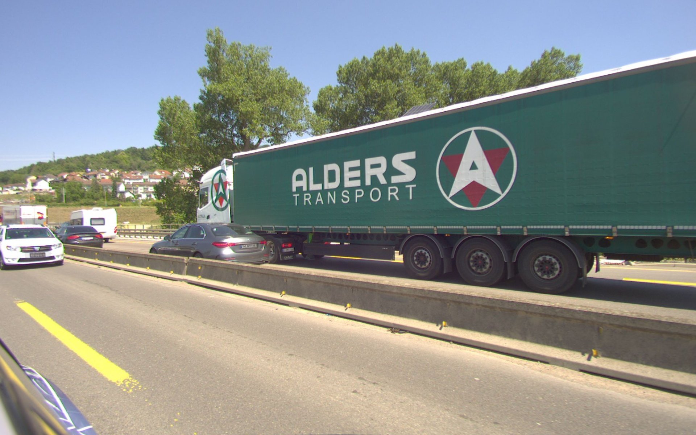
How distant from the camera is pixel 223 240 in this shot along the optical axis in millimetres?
9033

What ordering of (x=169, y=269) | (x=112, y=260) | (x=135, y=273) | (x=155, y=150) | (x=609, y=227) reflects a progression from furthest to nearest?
(x=155, y=150)
(x=112, y=260)
(x=135, y=273)
(x=169, y=269)
(x=609, y=227)

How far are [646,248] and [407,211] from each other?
14.8 ft

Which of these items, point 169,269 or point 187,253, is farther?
point 187,253

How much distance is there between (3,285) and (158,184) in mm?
43278

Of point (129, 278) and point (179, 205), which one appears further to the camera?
point (179, 205)

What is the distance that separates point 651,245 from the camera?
20.4 feet

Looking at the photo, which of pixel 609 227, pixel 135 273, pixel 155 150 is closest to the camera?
pixel 609 227

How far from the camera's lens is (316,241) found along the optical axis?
37.6 ft

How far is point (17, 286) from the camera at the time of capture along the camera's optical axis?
9.02 meters

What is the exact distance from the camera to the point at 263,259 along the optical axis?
30.5 ft

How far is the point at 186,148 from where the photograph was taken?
45.9 m

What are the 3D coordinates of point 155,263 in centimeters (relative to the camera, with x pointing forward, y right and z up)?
(978, -505, -125)

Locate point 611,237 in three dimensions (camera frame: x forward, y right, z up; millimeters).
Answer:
(6547, 4863, -379)

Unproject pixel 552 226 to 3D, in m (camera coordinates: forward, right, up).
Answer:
(6.83, 3.97, -0.18)

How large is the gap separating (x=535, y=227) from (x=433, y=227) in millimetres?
2144

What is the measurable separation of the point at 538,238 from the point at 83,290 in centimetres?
998

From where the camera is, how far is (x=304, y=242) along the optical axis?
12608mm

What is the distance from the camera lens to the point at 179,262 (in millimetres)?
8840

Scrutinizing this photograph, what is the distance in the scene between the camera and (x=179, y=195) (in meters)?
48.4

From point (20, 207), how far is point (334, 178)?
162 ft

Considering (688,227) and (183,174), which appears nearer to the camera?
(688,227)

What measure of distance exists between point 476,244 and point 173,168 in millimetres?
45606
